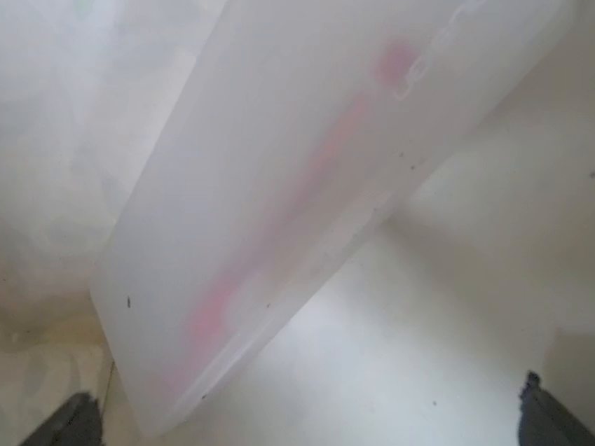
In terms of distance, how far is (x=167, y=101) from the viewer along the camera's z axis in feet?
0.500

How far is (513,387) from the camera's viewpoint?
0.381 feet

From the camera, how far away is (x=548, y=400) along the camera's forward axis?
0.092 m

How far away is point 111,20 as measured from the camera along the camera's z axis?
5.36 inches

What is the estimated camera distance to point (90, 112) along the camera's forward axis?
154 mm

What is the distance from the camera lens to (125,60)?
14.4 cm

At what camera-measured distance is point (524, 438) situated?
100mm
